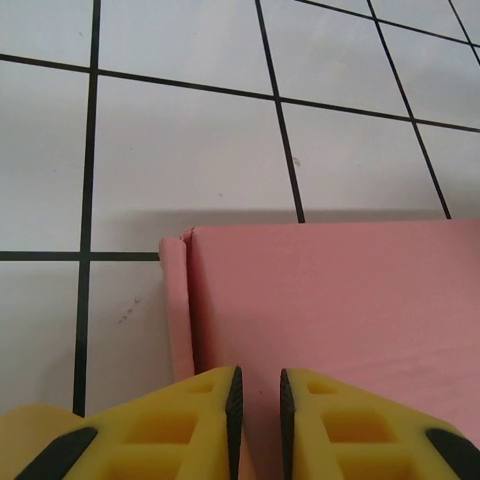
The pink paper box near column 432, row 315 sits 7.0 centimeters from the gripper's fingertips.
